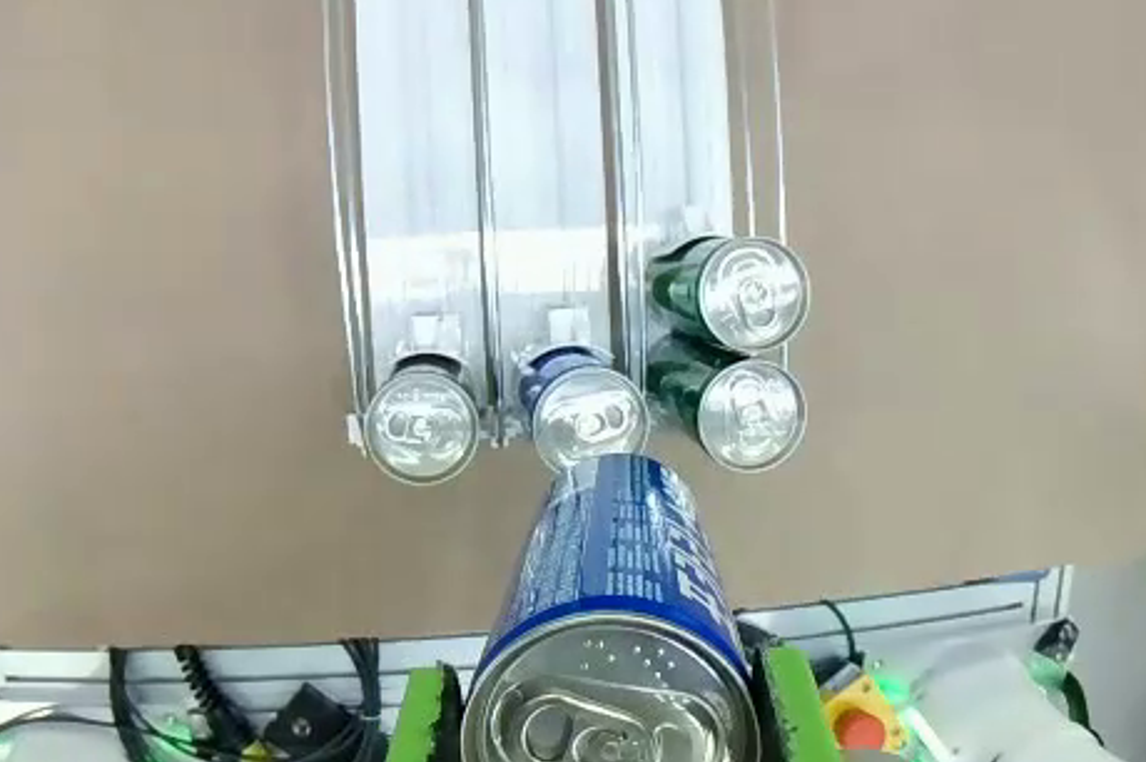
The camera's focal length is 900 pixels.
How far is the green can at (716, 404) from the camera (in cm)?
40.2
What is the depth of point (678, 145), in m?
0.50
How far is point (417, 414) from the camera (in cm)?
39.9
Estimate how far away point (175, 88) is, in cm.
46.6
